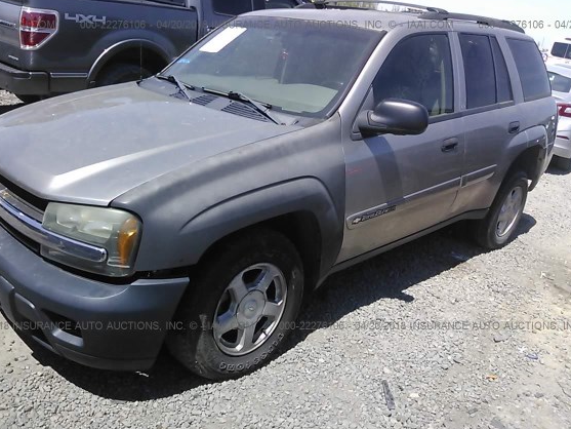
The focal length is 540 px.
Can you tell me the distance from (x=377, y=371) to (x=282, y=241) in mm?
998

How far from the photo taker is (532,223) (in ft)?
20.3

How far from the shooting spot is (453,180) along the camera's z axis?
3.79 m

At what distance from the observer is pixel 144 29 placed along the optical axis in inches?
233

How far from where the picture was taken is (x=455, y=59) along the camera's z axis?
3.81 meters

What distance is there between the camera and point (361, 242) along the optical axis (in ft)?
10.7

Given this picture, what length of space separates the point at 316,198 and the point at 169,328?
971 mm

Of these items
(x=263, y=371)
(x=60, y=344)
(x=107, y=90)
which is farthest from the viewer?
(x=107, y=90)

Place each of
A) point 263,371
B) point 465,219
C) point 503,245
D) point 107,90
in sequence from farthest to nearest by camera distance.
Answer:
point 503,245, point 465,219, point 107,90, point 263,371

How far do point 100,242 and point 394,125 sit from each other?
5.38 ft

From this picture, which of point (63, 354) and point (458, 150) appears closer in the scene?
point (63, 354)

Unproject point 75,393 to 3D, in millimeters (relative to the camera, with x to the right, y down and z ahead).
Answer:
(-1022, 870, 2605)

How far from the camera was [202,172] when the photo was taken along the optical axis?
7.80 feet

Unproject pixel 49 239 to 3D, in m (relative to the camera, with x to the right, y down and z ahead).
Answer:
(-1.00, 0.11, 2.26)

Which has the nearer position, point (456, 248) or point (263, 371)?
point (263, 371)

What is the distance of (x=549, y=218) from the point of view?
21.3ft

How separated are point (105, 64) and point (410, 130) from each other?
3965 millimetres

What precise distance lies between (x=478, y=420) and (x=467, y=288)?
153cm

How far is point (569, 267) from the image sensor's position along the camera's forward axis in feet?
16.7

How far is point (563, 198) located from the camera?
7556 mm

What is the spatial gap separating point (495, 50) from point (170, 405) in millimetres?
3592

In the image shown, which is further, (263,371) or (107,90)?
(107,90)

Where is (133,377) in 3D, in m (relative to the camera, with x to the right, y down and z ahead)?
(-0.78, 0.84, 2.77)
